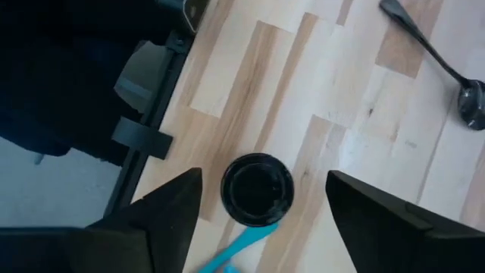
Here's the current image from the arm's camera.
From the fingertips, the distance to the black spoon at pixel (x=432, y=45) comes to 26.8 cm.
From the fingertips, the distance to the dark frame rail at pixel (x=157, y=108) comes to 18.0 cm.
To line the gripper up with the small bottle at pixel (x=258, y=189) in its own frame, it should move 0.2 cm to the left and 2.4 cm down.
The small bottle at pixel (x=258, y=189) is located 3.9 cm from the end effector's fingertips.
